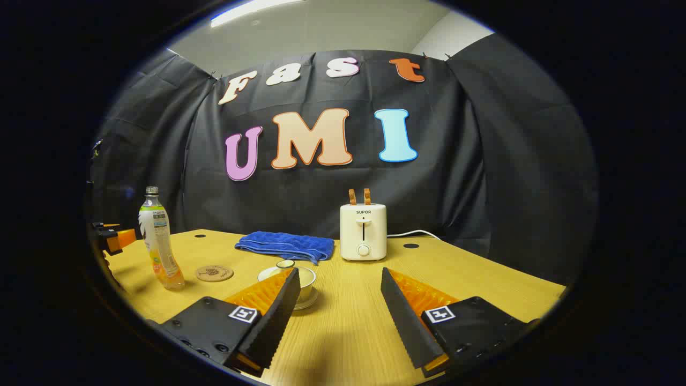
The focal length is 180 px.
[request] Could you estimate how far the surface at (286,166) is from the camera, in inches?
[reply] Estimated at 30.6 in.
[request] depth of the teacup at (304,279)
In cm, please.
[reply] I'd say 23.2 cm.
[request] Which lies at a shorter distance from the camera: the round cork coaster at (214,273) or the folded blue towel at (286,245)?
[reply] The round cork coaster is closer to the camera.
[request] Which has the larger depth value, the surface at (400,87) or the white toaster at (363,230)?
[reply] The surface at (400,87) lies farther out.
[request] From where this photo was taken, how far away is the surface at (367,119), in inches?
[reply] Around 30.6 in.
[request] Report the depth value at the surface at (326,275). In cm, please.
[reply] The camera is 36.5 cm from the surface at (326,275).
